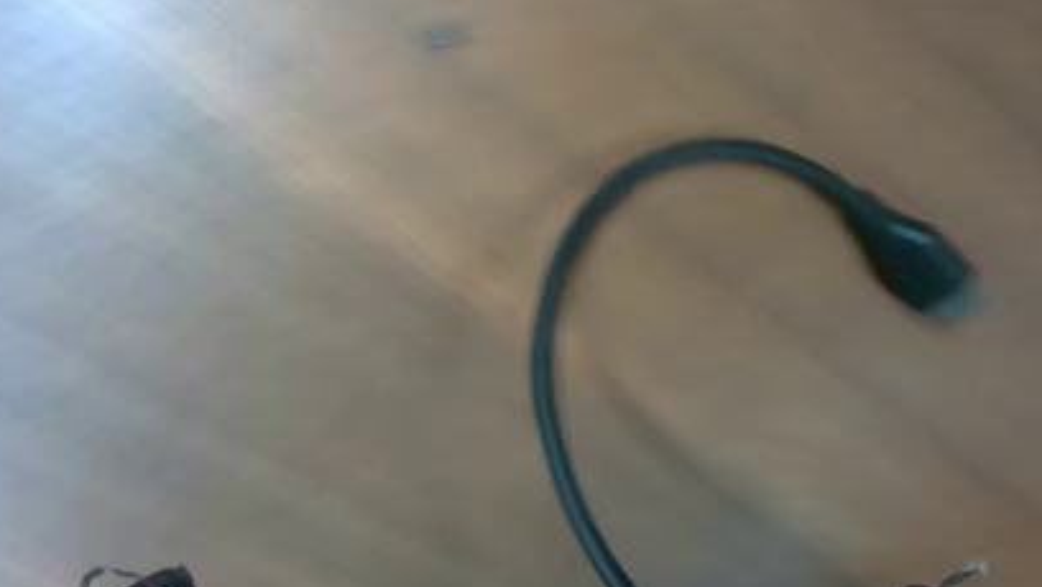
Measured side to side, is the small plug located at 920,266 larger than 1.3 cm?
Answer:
yes
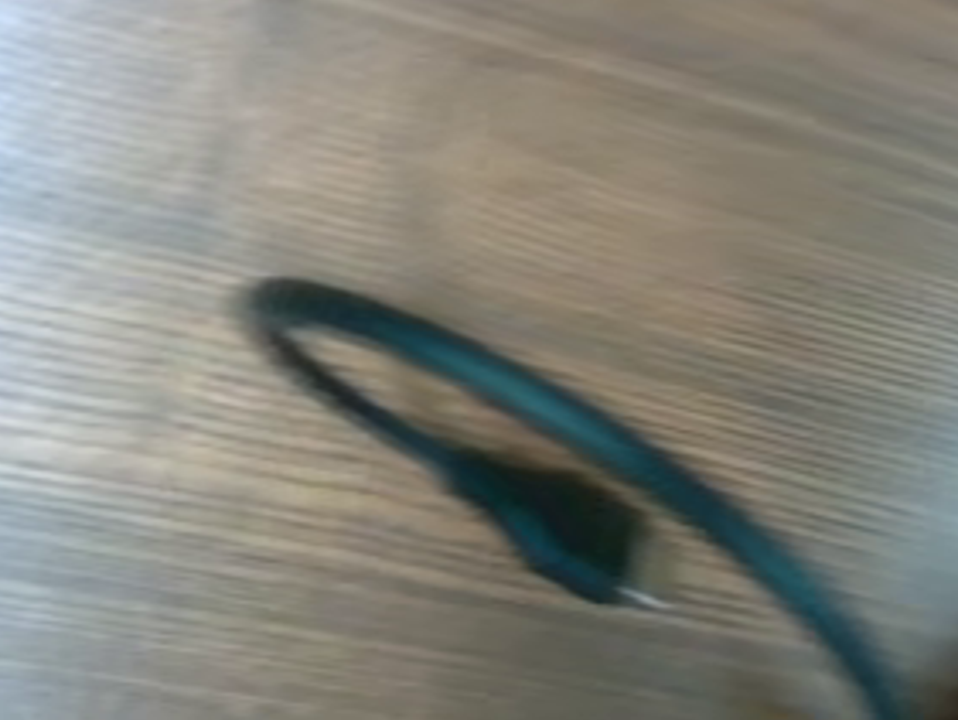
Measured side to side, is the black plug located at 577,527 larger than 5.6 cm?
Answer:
no
